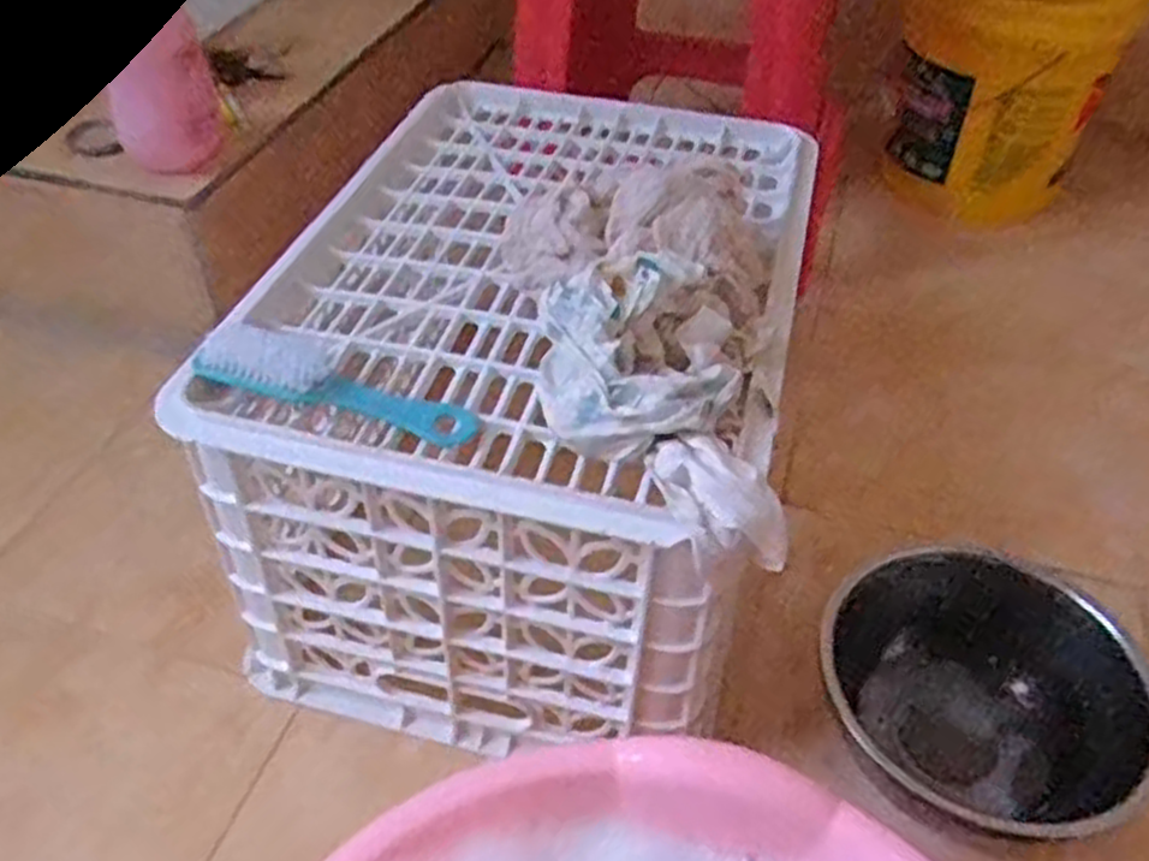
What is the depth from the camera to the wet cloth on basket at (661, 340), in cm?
53.1
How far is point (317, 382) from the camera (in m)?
0.507
